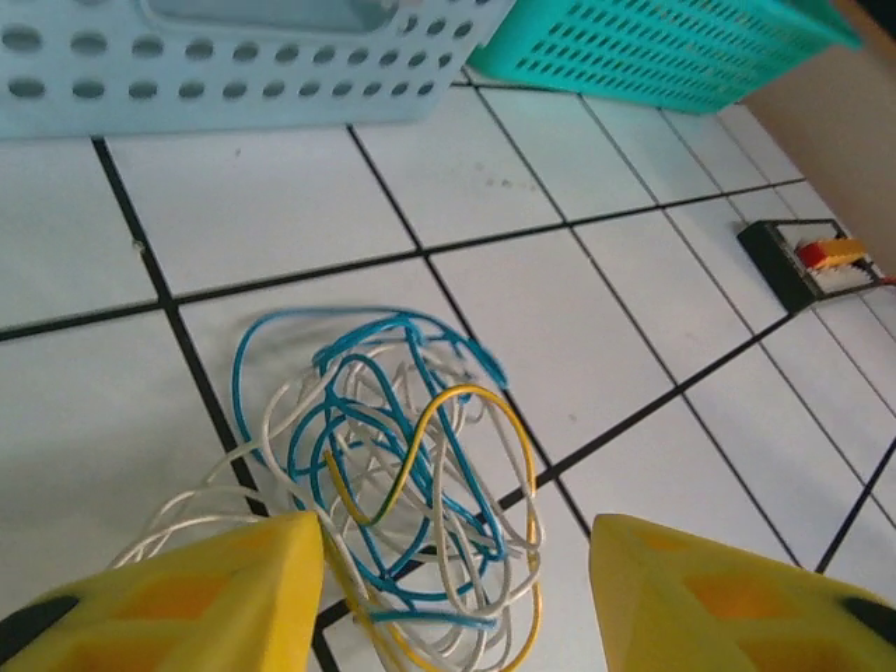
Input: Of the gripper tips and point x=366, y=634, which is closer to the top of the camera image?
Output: the gripper tips
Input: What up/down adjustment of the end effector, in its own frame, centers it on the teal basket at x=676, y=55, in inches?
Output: up 3.1in
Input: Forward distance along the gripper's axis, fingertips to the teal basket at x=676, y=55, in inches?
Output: around 12.9in
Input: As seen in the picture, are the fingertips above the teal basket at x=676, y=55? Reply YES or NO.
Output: NO
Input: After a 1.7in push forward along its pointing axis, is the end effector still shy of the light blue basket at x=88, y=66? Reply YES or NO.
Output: YES
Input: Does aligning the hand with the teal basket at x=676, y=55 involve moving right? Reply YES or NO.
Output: YES
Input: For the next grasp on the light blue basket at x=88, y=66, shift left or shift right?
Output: left
